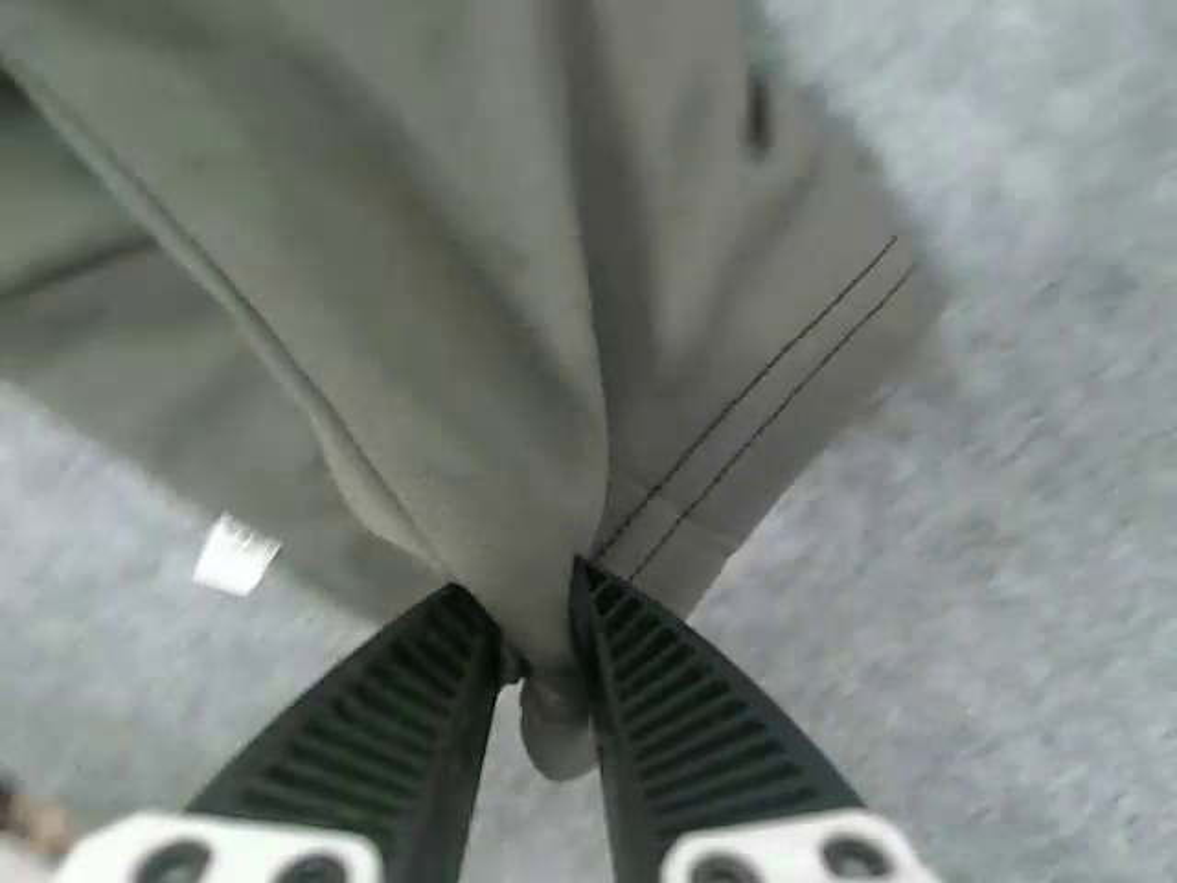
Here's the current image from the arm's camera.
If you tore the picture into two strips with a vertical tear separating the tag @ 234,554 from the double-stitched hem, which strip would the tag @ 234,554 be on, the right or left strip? Left
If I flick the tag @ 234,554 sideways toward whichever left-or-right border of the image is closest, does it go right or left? Left
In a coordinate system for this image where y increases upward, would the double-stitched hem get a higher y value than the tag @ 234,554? Yes
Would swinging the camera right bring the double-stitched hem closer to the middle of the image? Yes
